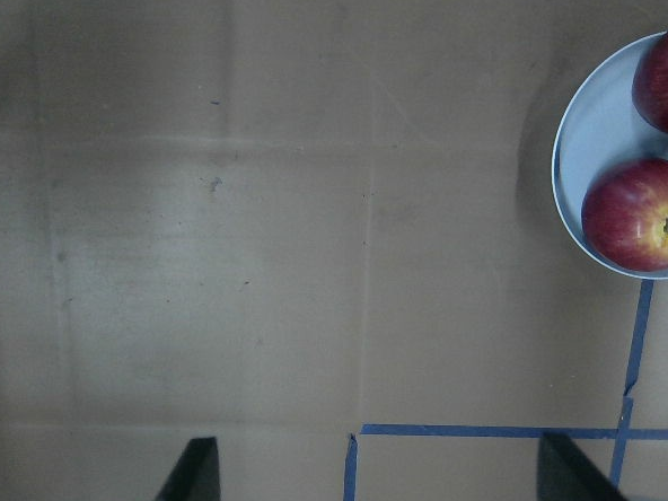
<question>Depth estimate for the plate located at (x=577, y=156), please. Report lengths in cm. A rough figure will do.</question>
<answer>Looks like 40 cm.</answer>
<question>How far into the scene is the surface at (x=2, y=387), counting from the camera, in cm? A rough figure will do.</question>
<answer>Roughly 44 cm.</answer>
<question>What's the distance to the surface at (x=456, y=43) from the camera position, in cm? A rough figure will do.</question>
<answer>Its depth is about 39 cm.</answer>
